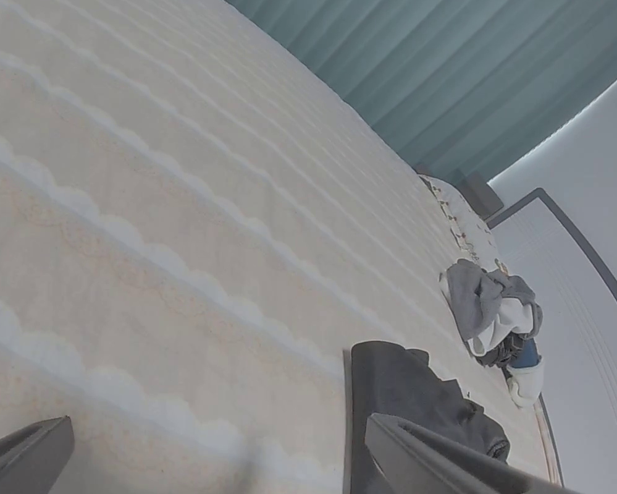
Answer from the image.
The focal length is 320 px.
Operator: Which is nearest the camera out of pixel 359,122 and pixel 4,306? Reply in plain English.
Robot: The nearer one is pixel 4,306.
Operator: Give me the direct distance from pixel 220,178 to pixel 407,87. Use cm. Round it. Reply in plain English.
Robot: That's roughly 158 cm.
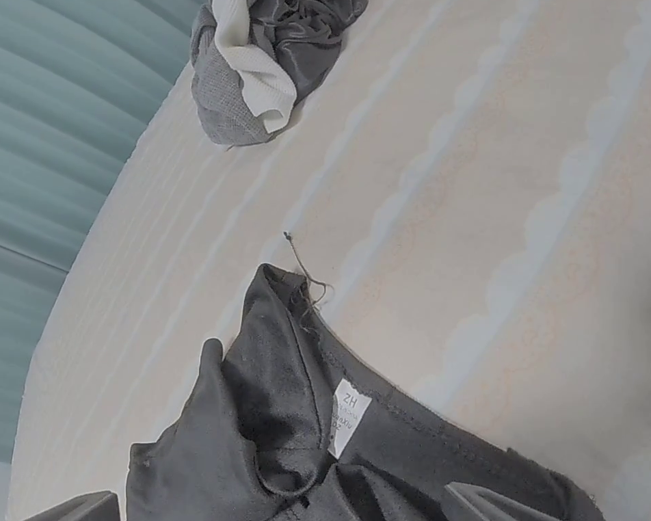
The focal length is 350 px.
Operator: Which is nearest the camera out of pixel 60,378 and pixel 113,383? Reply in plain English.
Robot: The nearer one is pixel 113,383.
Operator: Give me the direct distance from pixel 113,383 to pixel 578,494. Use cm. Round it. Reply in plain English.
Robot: That's roughly 43 cm.
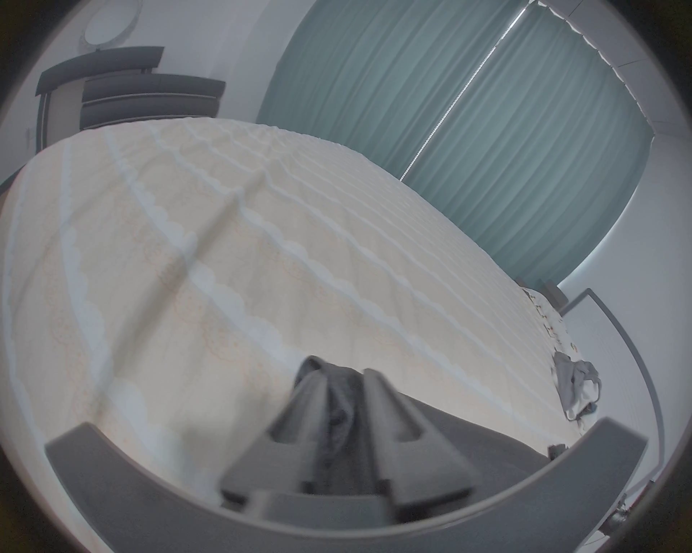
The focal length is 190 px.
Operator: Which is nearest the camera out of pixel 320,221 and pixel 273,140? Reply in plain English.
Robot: The nearer one is pixel 320,221.
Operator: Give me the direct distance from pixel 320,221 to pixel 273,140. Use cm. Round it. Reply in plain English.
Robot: That's roughly 34 cm.
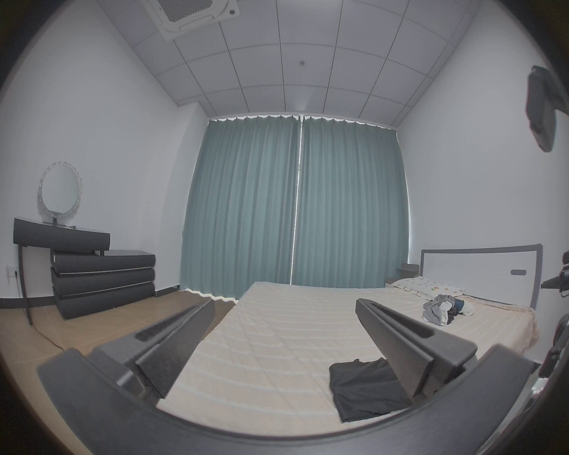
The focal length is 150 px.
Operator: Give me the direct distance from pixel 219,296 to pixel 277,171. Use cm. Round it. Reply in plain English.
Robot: That's roughly 194 cm.
